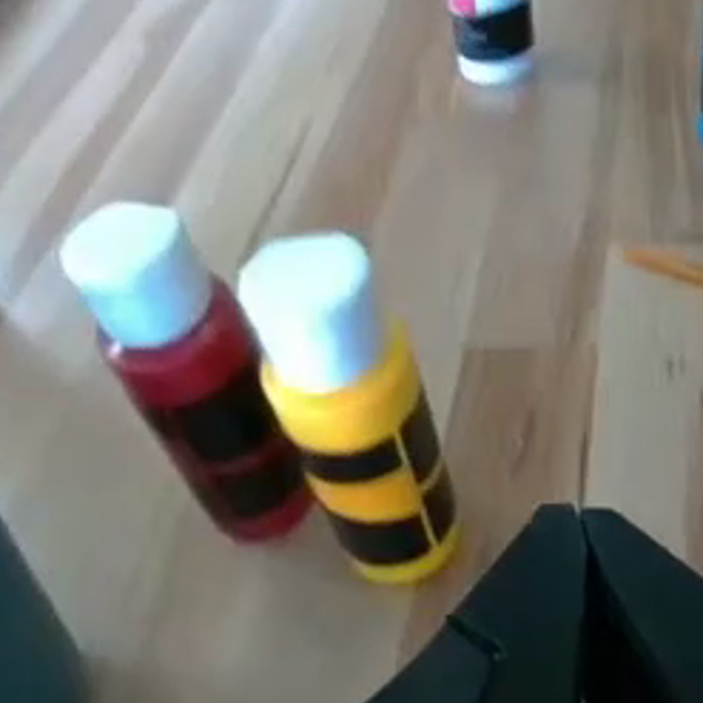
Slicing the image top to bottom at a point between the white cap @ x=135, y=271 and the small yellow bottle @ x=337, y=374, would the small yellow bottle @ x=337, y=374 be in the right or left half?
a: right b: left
a: right
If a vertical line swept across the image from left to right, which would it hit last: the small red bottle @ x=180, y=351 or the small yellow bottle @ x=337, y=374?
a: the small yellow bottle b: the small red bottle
a: the small yellow bottle
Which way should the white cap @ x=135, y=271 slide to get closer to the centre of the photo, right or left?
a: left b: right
b: right
